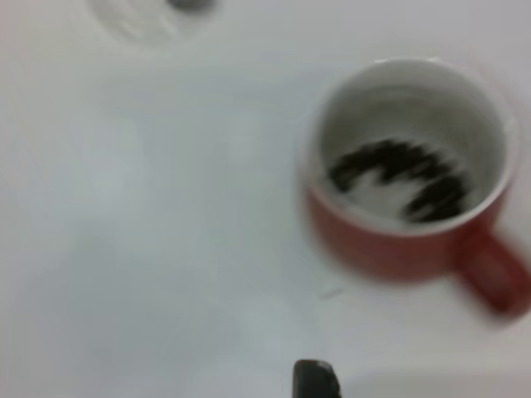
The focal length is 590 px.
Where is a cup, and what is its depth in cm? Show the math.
Location: (431, 102)
Edges: (405, 59), (420, 278)
Apparent size = √((420 - 405)² + (278 - 59)²) = 220 px
Physical size ≈ 11.0 cm
Depth = focal length · physical size / apparent size = 590 · 11.0 / 220 = 29.5 cm
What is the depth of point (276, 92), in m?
0.352
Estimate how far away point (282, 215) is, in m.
0.332
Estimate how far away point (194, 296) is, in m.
0.331
